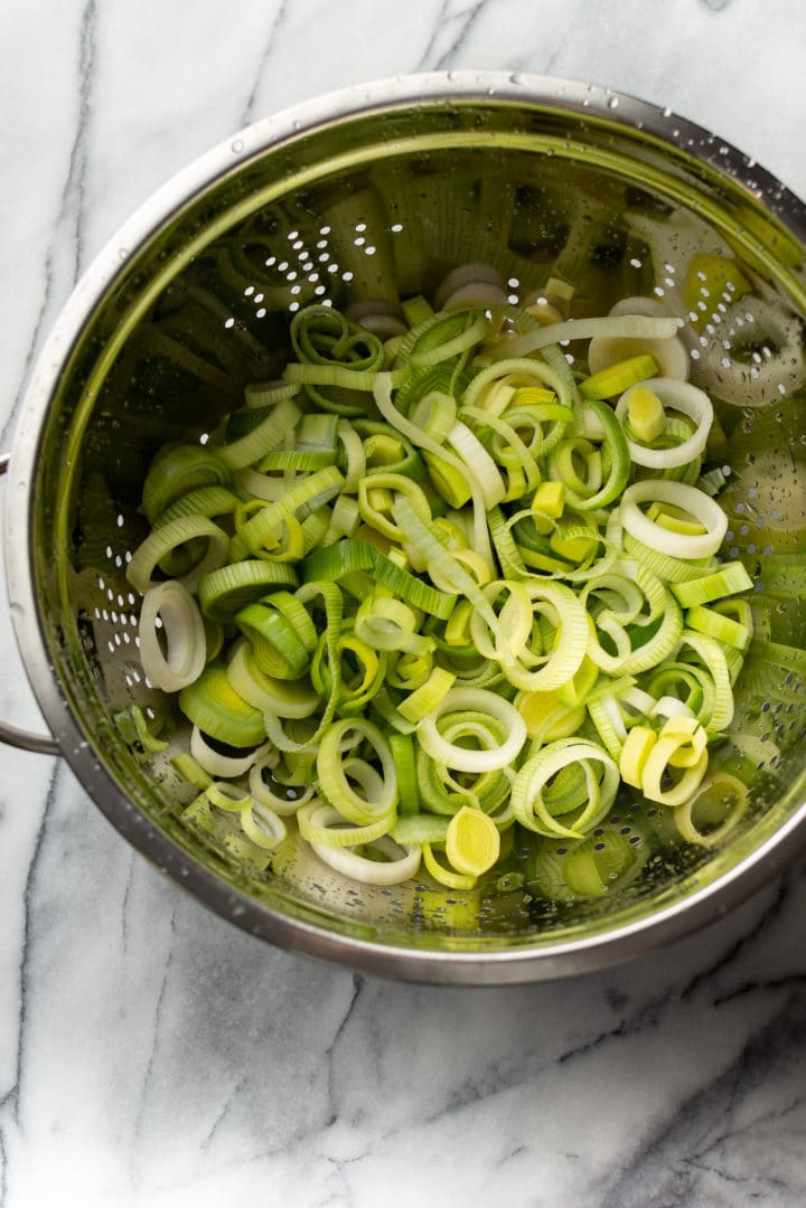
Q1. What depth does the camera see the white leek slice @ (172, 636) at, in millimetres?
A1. 506 mm

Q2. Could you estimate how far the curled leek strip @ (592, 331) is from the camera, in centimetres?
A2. 51.1 cm

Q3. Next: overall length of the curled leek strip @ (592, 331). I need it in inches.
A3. 2.3 in

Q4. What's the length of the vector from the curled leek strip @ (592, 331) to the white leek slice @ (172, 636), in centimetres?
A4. 16.1 cm

